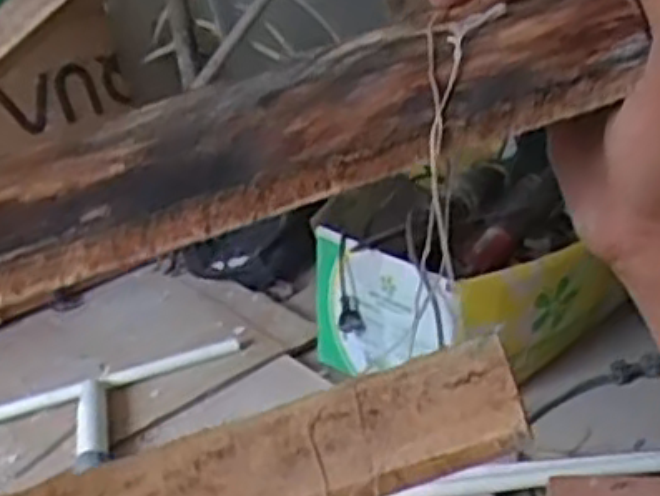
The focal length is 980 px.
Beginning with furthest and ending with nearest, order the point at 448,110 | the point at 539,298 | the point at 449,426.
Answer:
the point at 539,298 > the point at 449,426 > the point at 448,110

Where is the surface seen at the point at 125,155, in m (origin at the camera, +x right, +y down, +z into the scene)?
(-0.067, -0.030, 0.330)

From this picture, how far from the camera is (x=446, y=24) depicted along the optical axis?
1.085 feet

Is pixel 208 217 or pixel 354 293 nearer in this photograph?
pixel 208 217

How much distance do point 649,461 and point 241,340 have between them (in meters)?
0.65

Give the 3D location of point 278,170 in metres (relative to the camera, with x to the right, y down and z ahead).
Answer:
(-0.016, -0.024, 0.314)

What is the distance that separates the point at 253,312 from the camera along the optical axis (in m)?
1.61

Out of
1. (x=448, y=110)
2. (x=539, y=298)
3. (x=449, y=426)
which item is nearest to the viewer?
(x=448, y=110)

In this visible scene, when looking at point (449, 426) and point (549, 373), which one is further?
point (549, 373)

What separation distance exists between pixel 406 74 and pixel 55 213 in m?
0.12

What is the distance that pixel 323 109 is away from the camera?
0.32m

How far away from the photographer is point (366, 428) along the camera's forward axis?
43.6cm

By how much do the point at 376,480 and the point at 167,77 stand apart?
66.37 inches

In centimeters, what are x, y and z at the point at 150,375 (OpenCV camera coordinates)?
(-27.0, 19.3, 149.1)

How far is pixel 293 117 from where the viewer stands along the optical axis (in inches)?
12.73

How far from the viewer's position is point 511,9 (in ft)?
1.08

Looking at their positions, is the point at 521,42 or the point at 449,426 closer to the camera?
the point at 521,42

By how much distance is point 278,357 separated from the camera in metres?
1.51

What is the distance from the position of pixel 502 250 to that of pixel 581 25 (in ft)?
3.97

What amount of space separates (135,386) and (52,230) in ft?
3.94

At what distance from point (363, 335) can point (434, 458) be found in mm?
984

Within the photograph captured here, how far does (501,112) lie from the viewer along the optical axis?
31.2 centimetres

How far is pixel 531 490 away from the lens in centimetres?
116.8
